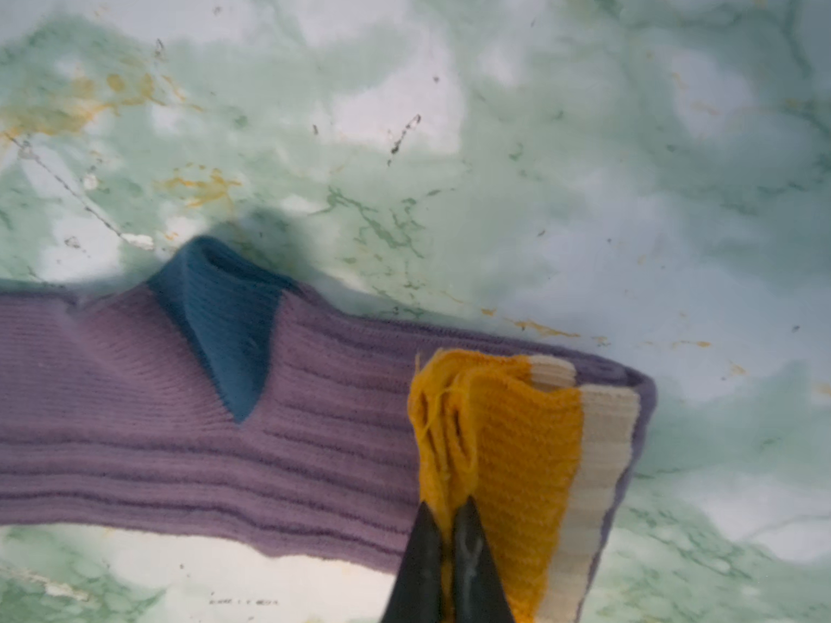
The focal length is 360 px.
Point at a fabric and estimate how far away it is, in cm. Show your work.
Pixel: (195, 404)
Edge pixels: (250, 544), (280, 276)
Span in the image = sqrt((280 - 250)**2 + (544 - 276)**2) = 270 px
True span ~ 8.5 cm
Distance = focal length * true span / span in the image = 360 * 8.5 / 270 = 11.3 cm
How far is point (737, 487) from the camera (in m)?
0.110
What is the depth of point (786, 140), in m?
0.094
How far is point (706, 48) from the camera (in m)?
0.092
